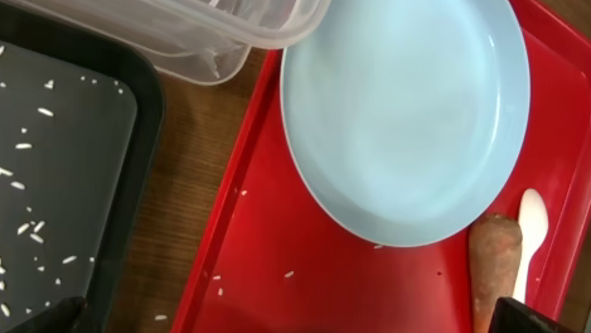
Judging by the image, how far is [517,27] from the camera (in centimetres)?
27.6

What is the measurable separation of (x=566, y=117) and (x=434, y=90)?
140mm

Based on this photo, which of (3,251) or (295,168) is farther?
(295,168)

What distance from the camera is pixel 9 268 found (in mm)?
189

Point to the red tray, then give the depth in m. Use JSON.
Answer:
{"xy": [267, 299], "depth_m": 0.242}

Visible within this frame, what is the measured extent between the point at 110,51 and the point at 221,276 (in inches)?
5.11

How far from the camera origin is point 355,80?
25.1 cm

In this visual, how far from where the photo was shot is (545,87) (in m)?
0.319

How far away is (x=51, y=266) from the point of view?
0.196 metres

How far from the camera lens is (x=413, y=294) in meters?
0.284

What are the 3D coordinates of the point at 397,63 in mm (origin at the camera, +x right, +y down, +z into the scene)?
(65, -65, 262)

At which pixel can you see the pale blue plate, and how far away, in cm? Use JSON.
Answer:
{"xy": [407, 85], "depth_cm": 26.6}

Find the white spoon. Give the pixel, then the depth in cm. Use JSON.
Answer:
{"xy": [531, 223], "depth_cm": 31.9}

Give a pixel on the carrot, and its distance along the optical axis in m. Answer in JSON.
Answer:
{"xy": [495, 286], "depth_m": 0.280}

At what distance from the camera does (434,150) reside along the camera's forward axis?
0.913ft

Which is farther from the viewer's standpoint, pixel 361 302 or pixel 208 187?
pixel 361 302

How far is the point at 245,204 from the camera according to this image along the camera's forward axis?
0.232 m

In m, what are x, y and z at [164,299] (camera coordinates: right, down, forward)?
(-0.071, 0.072, 0.220)

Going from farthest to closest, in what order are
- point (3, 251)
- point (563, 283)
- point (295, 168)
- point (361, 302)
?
point (563, 283), point (361, 302), point (295, 168), point (3, 251)

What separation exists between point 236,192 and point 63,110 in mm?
94

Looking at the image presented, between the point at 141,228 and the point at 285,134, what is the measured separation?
0.307ft

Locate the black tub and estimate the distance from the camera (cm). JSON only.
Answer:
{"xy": [40, 110], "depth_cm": 19.0}
